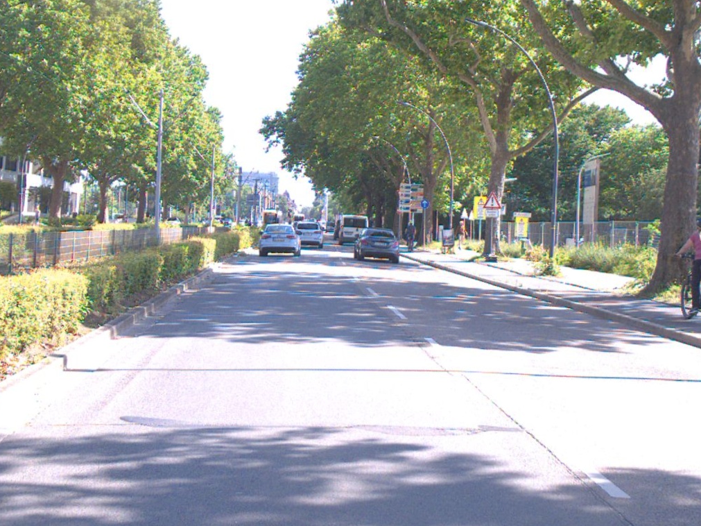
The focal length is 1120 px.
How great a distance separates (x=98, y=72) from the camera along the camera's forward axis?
73207 millimetres

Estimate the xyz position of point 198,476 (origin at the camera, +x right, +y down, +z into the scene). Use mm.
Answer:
(-945, 1256, 6966)

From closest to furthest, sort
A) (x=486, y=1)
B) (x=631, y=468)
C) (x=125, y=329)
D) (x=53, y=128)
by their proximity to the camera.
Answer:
(x=631, y=468), (x=125, y=329), (x=486, y=1), (x=53, y=128)

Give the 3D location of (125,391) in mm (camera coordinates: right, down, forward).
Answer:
(-2114, 1147, 10473)

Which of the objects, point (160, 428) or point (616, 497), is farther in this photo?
point (160, 428)

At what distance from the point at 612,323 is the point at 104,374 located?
1229 cm

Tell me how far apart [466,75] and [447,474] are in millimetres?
42167

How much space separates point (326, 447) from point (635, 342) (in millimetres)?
10597

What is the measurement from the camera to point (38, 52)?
229 feet

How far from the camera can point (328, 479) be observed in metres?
6.95

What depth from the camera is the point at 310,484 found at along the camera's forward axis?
6.87m

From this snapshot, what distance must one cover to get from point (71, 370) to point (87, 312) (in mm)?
2929

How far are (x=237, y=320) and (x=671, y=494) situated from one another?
38.3 feet

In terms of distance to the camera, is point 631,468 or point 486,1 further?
point 486,1

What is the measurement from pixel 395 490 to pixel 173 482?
52.5 inches

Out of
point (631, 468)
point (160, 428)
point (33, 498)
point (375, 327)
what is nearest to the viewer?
point (33, 498)

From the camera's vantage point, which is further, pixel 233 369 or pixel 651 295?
pixel 651 295

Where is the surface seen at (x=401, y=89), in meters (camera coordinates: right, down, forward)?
(3.14, -10.24, 69.06)

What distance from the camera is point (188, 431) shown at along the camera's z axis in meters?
8.49

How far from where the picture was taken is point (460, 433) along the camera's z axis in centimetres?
860

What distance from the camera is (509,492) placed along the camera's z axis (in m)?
6.72

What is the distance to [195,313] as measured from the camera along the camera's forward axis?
63.5 feet

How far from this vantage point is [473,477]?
23.4 feet
